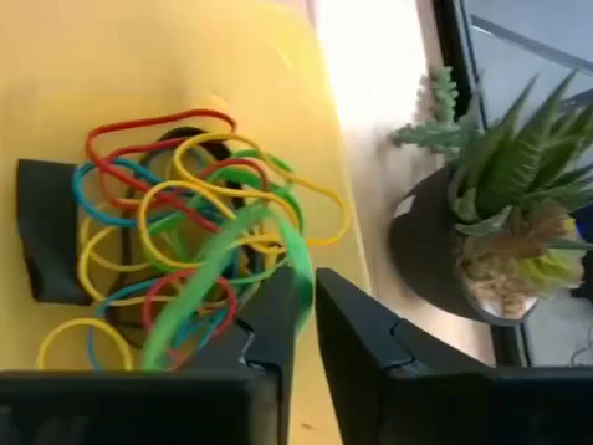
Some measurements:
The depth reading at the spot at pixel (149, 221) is 154 mm.
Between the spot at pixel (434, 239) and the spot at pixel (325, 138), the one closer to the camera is the spot at pixel (325, 138).
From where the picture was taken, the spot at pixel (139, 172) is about 162 mm away.
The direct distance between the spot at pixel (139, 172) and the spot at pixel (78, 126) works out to 35 mm.
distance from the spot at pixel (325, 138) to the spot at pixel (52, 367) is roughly 136 mm
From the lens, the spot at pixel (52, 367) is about 142 mm away.
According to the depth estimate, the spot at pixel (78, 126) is 166 mm from the camera.
